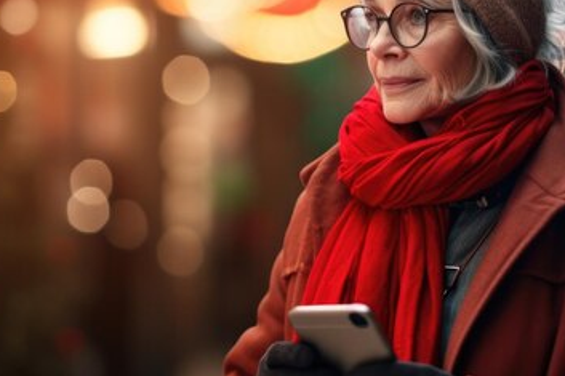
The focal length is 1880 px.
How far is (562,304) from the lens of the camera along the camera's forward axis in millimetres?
3048

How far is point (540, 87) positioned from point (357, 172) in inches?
13.5

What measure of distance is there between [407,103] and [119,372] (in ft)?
32.5

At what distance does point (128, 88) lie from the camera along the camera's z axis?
14547 mm

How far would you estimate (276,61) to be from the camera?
20.7 metres

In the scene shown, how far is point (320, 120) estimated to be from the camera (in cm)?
2263

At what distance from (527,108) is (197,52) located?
14.8m

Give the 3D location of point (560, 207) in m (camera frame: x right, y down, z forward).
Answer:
(0.45, 0.03, 3.04)

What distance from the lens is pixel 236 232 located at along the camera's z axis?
18752 millimetres

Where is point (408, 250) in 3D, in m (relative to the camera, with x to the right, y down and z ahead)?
(0.21, 0.10, 3.13)

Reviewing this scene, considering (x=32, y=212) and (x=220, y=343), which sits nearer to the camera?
(x=32, y=212)

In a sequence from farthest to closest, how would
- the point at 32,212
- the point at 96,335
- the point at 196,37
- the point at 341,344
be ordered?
the point at 196,37 > the point at 96,335 > the point at 32,212 > the point at 341,344

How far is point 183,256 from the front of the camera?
55.5 feet

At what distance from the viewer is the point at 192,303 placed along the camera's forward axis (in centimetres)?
1708

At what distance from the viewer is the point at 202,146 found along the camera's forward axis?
18256 mm

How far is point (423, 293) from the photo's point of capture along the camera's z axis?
312 cm

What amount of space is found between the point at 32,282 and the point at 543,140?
5936mm

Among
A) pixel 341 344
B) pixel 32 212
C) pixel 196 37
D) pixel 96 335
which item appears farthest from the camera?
pixel 196 37

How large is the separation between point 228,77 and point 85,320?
9048mm

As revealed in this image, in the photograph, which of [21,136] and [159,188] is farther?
[159,188]

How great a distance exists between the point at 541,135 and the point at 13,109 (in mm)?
6399

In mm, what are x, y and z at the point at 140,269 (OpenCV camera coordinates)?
(-1042, 598, 13833)

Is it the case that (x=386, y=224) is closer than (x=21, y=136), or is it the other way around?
(x=386, y=224)
